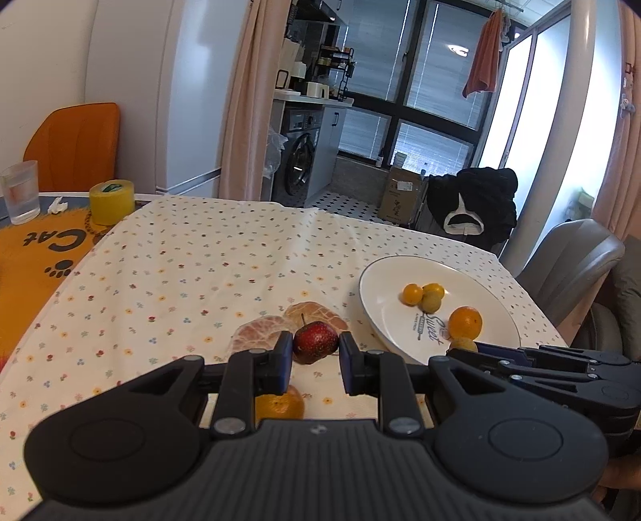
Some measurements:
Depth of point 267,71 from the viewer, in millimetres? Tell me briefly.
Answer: The range from the camera to point 267,71 is 1030 millimetres.
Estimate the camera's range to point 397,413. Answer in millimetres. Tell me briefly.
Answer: The distance between the lens and point 397,413 is 64 millimetres.
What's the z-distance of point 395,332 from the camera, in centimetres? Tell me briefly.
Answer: Point 395,332 is at a depth of 31.2 centimetres.
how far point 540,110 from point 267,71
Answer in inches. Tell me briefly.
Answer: Point 540,110 and point 267,71 sit about 57.1 inches from each other.
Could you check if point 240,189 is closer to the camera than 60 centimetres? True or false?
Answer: False
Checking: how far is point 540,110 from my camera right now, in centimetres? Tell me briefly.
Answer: Relative to the camera, point 540,110 sits at a depth of 112.7 centimetres.
